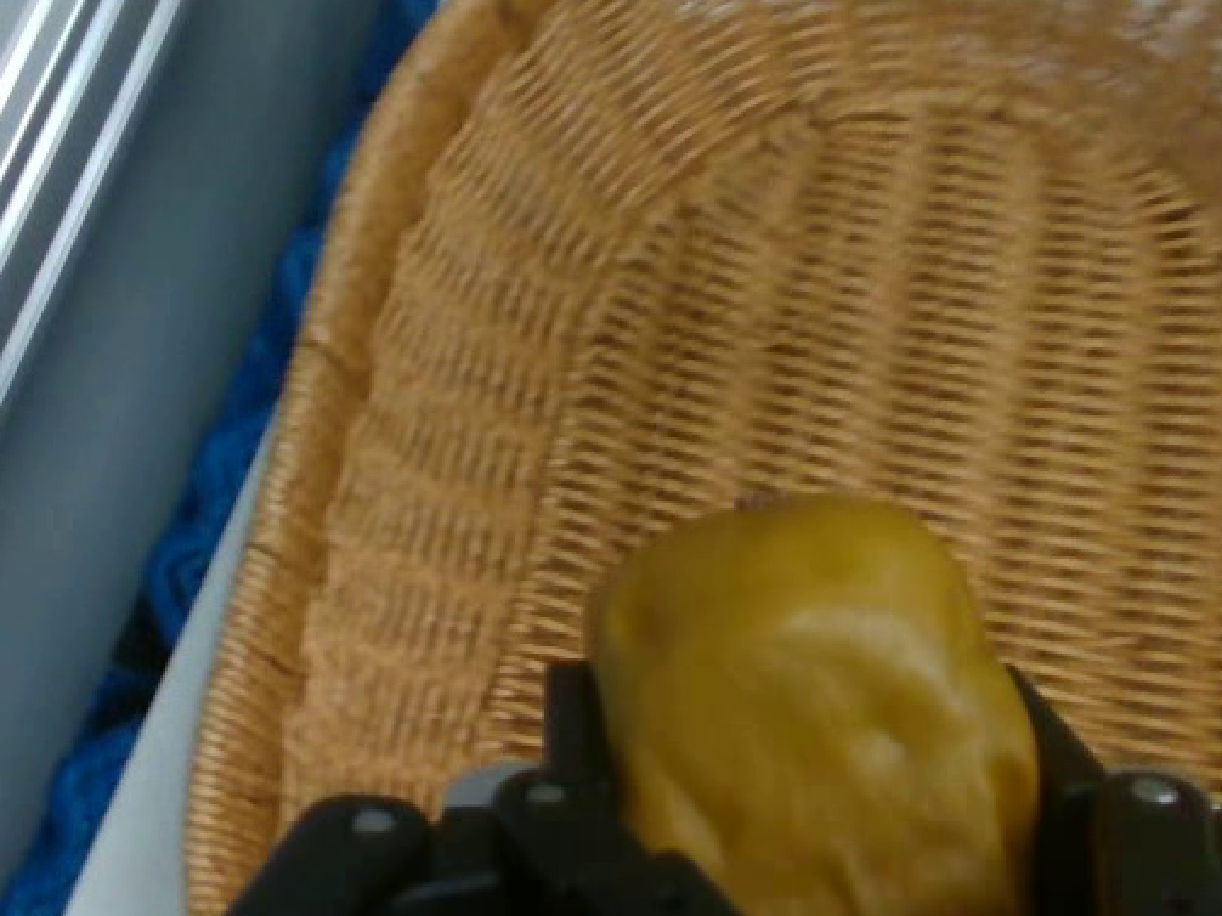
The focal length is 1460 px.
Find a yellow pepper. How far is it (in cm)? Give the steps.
Pixel: (817, 727)
Edges: (624, 790), (1022, 701)
Apparent size = sqrt((1022 - 624)^2 + (790 - 701)^2) = 408 px
Actual size: about 4.3 cm
Depth = focal length * actual size / apparent size = 1460 * 4.3 / 408 = 15.4 cm
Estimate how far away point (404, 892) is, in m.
0.13
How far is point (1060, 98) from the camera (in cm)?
36.6
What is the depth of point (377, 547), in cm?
35.6
